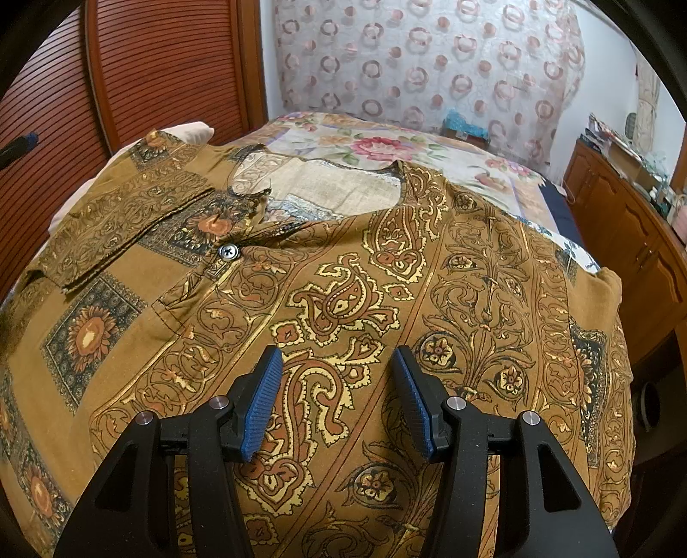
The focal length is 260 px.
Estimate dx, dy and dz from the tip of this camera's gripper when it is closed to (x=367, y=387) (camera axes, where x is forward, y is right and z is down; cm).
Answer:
(-1.4, 1.3, 1.2)

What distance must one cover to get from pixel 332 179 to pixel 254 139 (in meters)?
0.937

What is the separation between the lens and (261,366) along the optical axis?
98 millimetres

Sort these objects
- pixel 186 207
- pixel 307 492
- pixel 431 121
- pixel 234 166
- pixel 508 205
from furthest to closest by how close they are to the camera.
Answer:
pixel 431 121
pixel 508 205
pixel 234 166
pixel 186 207
pixel 307 492

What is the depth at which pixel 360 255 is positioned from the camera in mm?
167

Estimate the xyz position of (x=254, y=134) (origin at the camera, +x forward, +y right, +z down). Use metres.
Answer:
(0.980, -0.360, -0.644)

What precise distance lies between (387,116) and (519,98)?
99.7cm

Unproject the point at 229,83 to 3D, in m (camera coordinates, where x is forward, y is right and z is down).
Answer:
(0.865, -0.488, -0.899)

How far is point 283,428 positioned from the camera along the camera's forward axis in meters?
0.103

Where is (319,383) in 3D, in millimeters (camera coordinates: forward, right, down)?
(118, -8, 47)

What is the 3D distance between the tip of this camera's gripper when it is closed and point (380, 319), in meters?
0.028

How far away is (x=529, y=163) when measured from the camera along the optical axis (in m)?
1.387

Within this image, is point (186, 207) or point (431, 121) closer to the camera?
point (186, 207)

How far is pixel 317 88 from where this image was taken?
1.626 metres

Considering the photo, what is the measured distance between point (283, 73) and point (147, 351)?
2289 millimetres

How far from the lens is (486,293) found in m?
0.142

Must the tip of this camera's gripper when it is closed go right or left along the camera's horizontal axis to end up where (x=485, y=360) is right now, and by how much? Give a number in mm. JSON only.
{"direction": "right", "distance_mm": 75}

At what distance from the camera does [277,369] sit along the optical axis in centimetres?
11.1

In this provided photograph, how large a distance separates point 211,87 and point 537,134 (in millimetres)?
1975

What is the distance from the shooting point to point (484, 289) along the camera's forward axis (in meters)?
0.144

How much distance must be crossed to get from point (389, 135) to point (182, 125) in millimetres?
1007

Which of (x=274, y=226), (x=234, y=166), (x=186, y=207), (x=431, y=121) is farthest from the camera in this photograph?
(x=431, y=121)

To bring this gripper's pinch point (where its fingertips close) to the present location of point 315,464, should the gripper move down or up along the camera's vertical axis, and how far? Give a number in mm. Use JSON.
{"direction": "down", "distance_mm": 40}

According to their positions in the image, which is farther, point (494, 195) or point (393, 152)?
point (393, 152)

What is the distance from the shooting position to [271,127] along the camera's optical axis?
105.2 centimetres

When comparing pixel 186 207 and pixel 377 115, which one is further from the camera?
pixel 377 115

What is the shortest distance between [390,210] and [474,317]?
3.83 inches
